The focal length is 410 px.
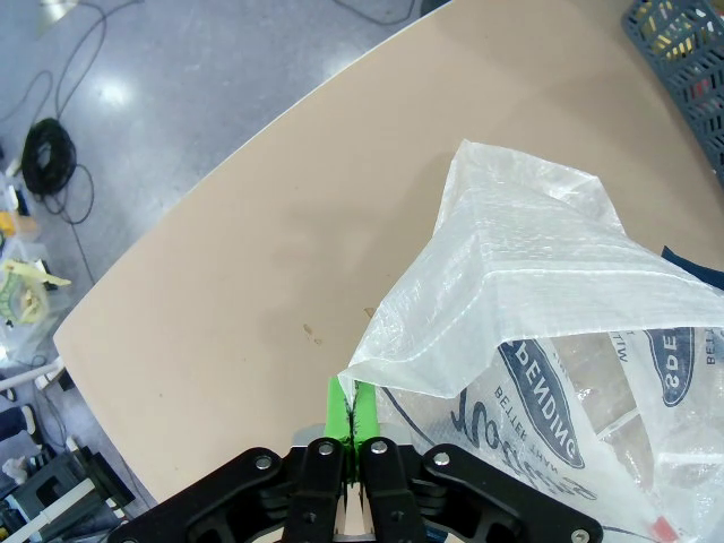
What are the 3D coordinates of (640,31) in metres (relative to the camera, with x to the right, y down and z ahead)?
(0.252, -0.218, 0.246)

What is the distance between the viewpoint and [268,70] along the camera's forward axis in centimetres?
119.1

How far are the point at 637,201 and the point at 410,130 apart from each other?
21.2 centimetres

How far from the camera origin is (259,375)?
0.372 m

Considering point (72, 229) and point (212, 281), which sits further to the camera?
point (72, 229)

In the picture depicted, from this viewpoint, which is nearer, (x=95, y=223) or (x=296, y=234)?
(x=296, y=234)

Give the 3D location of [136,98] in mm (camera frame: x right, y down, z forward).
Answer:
(-821, -681, 1294)

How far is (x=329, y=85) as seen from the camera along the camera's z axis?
33.1 centimetres

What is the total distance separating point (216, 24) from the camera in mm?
1199

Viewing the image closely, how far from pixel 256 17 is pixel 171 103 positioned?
0.425 meters

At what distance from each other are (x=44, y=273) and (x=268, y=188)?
1.531 metres

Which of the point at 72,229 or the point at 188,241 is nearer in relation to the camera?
the point at 188,241

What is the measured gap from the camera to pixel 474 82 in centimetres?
31.0

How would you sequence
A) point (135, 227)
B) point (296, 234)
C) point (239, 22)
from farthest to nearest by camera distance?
point (135, 227) → point (239, 22) → point (296, 234)

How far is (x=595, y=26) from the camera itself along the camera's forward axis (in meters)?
0.279

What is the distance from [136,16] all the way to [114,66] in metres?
0.227

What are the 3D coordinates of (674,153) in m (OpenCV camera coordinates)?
(0.294, -0.116, 0.281)

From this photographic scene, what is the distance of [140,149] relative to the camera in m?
1.316

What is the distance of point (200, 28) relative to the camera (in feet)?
3.973

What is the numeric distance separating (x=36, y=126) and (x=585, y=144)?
6.820ft

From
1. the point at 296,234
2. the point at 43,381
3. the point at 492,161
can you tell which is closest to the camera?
the point at 492,161

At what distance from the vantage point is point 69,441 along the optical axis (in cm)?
162.5

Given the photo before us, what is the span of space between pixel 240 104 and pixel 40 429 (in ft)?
6.652
